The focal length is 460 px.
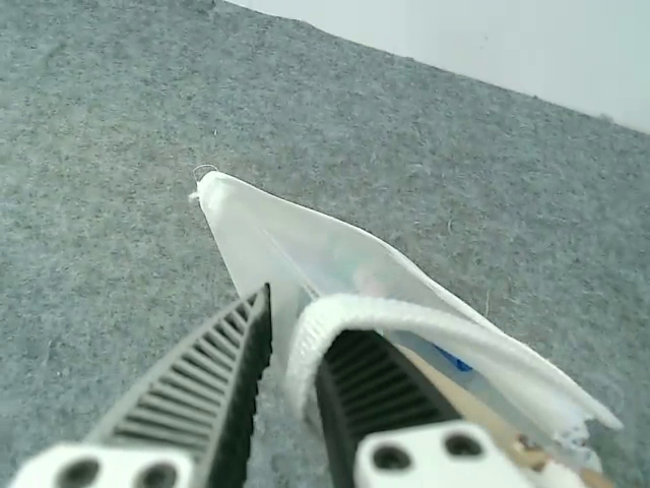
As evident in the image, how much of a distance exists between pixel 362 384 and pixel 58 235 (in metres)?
0.247

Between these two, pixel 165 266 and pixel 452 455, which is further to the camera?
pixel 165 266

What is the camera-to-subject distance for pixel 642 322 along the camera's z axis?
11.99 inches

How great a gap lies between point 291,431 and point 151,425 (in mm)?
176

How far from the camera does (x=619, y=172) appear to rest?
367 millimetres

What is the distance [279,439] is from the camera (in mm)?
243

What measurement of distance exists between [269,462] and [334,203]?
0.537ft

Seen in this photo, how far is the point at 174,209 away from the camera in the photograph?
0.966ft

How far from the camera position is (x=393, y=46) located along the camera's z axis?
15.35 inches

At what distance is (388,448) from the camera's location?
75 mm

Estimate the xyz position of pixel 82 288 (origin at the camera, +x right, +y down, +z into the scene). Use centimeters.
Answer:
(-13.7, 2.4, 26.2)

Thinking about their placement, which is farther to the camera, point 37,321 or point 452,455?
point 37,321

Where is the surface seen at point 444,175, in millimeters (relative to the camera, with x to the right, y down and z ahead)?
(89, -53, 340)

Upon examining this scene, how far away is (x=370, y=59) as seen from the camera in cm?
38.5

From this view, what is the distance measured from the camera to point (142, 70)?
1.130 ft

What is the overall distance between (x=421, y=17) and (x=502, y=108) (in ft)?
0.323

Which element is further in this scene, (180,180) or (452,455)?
(180,180)
